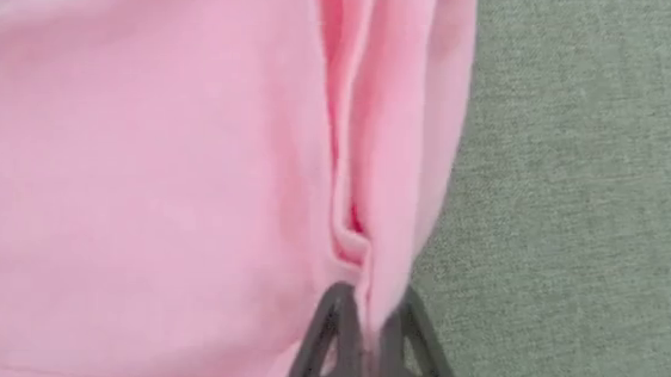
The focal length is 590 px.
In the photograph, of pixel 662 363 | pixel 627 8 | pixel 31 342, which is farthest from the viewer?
pixel 627 8

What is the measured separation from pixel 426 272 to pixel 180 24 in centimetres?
8.0

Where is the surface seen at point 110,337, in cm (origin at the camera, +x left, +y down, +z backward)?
(4.5, 3.0, -12.0)

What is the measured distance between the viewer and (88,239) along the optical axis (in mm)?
124

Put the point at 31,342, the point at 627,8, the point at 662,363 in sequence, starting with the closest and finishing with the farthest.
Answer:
the point at 31,342 < the point at 662,363 < the point at 627,8

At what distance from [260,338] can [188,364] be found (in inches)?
0.61

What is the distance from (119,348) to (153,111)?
0.05 meters

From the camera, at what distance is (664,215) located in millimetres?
156

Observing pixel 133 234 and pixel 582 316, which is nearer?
pixel 133 234

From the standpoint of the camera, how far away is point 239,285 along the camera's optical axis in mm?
123

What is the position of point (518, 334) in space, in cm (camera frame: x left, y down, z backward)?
(-4.6, 3.7, -14.5)

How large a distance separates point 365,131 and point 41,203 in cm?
7.0

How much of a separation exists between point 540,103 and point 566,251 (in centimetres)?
4.1

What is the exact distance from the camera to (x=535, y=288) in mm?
148

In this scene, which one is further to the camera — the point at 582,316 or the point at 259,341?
the point at 582,316

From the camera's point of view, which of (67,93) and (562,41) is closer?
(67,93)

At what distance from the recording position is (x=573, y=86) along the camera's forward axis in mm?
162

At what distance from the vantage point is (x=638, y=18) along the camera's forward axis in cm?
17.1

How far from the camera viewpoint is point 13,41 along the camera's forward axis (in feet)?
0.43

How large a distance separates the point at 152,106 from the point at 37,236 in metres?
0.04

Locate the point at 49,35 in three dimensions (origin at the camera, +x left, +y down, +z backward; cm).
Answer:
(6.1, -3.2, -13.1)

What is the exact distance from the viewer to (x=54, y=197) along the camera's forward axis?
0.413ft

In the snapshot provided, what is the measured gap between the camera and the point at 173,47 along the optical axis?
5.17 inches
